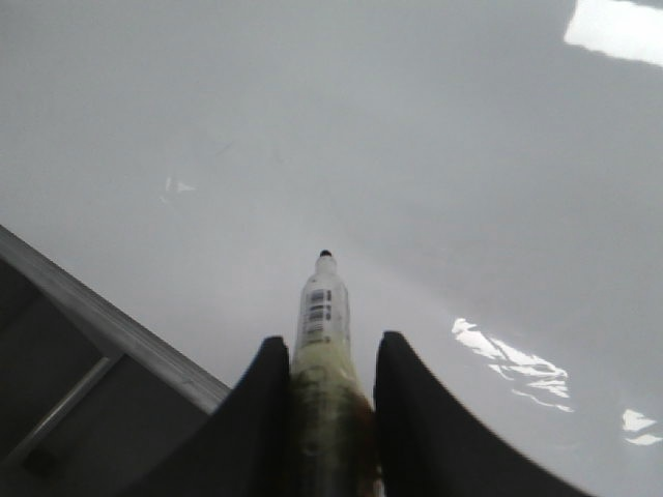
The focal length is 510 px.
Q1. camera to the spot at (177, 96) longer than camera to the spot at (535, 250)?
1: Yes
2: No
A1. 1

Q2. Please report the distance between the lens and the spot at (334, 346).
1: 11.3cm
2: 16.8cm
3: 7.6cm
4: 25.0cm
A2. 1

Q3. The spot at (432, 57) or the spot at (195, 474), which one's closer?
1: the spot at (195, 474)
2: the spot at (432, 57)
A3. 1

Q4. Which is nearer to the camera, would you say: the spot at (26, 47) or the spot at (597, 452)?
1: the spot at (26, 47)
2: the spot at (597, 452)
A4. 2

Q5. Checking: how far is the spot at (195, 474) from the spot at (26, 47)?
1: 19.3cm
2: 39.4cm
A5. 2

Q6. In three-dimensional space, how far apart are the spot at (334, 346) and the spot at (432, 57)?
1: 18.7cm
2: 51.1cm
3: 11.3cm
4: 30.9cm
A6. 1

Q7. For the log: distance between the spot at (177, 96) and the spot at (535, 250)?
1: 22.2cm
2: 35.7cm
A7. 1

